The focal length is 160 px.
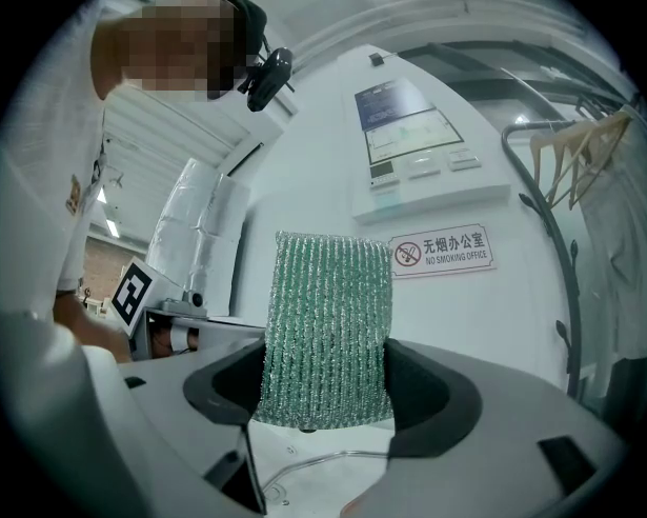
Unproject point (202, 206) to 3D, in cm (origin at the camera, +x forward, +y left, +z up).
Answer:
(58.7, 53.6, 23.3)

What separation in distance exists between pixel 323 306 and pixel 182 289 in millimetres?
662

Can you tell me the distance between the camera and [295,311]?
8.2 centimetres

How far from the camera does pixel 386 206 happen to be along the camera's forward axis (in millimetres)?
391

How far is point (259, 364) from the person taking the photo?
7.1cm

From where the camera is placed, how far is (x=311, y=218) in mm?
591

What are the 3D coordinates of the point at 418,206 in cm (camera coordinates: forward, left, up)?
(36.7, -24.7, 13.7)

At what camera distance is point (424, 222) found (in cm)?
37.0

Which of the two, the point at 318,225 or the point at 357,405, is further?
the point at 318,225

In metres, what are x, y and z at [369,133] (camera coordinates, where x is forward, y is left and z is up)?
(0.509, -0.178, 0.488)

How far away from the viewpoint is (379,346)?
0.075m

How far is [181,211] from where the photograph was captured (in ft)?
1.674

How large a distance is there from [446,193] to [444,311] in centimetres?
27.7

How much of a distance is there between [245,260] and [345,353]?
79.7 centimetres

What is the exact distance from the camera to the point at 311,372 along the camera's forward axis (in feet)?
0.222

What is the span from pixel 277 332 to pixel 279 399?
0.117 feet

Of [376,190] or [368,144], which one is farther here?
[368,144]

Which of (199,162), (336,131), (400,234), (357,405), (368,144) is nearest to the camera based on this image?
(357,405)

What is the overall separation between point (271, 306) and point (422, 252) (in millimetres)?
388

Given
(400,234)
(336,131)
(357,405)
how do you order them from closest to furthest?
1. (357,405)
2. (400,234)
3. (336,131)

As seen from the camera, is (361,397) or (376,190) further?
(376,190)

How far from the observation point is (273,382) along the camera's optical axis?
0.216 ft

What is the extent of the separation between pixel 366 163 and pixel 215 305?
78.6cm
